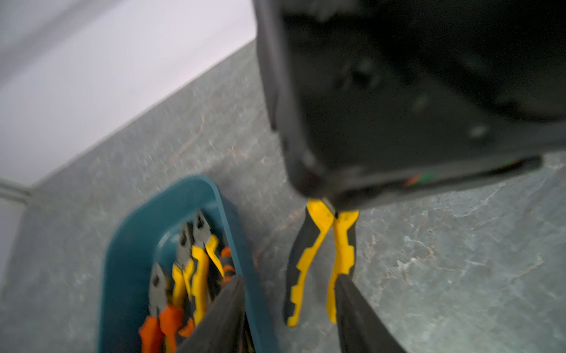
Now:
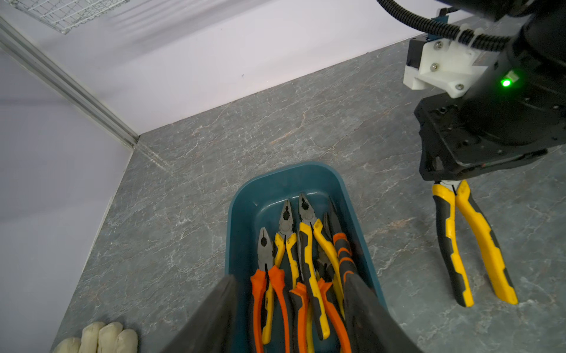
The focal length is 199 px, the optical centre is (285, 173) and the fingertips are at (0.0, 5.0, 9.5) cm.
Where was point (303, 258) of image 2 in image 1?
[191, 290]
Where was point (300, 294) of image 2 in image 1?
[186, 334]
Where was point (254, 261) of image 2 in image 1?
[147, 308]
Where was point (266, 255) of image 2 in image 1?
[158, 297]
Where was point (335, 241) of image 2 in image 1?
[222, 258]
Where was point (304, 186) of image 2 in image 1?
[203, 199]
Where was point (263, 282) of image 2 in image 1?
[154, 331]
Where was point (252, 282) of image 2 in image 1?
[141, 335]
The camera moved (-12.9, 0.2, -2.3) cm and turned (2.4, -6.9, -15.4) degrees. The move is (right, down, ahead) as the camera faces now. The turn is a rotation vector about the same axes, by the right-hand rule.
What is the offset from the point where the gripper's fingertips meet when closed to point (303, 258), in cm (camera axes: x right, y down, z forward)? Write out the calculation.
Match in image 1: (191, 290)
Lens distortion: small
With the camera's turn undone = (191, 290) rotated by (-2.4, 6.9, 15.4) degrees = (190, 269)
Shift in x = 190 - 303 = -113 px
Pixels from centre = 190 - 285 = -95 px
Depth = (focal length · move right - pixels from centre · move ahead) / shift = (199 · (-12.9) - (-95) · (-2.3)) / (-113) = (-2567.1 - 218.5) / (-113) = -2785.6 / (-113) = 24.7 cm
Right of the camera ≈ 2.2 cm
Down from the camera ≈ 9.9 cm
From the fingertips = (right, down, depth) - fingertips = (2.2, 9.9, 24.7) - (0.0, 5.0, 9.5) = (2.2, 4.9, 15.2) cm
Between the fingers? no
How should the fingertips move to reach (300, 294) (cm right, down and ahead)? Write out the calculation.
Match in image 1: (186, 334)
Lens distortion: small
With the camera's turn undone = (186, 334) rotated by (-2.4, 6.9, 15.4) degrees = (173, 309)
Shift in x = 173 - 300 = -127 px
Pixels from centre = 173 - 285 = -112 px
Depth = (focal length · move right - pixels from centre · move ahead) / shift = (199 · (-12.9) - (-112) · (-2.3)) / (-127) = (-2567.1 - 257.6) / (-127) = -2824.7 / (-127) = 22.2 cm
Right of the camera ≈ 1.7 cm
Down from the camera ≈ 12.6 cm
From the fingertips = (right, down, depth) - fingertips = (1.7, 12.6, 22.2) - (0.0, 5.0, 9.5) = (1.7, 7.6, 12.7) cm
Between the fingers? no
